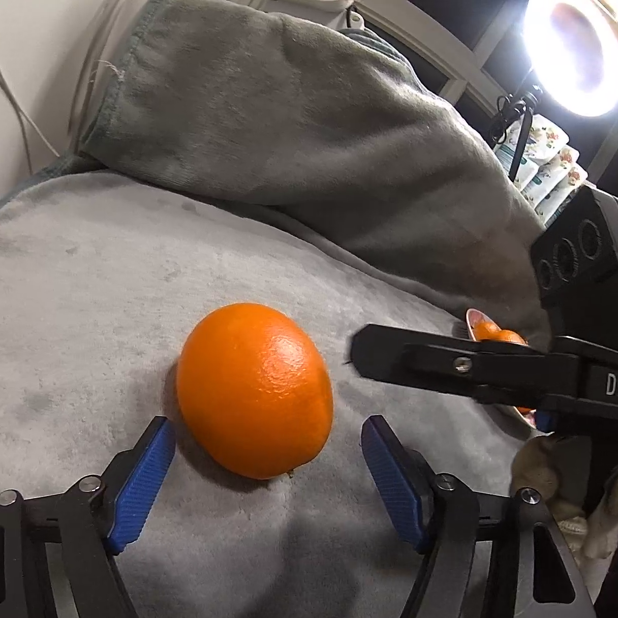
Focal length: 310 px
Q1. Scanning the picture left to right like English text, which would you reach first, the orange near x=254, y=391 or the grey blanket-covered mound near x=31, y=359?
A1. the grey blanket-covered mound

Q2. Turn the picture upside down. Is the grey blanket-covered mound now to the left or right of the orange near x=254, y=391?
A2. right

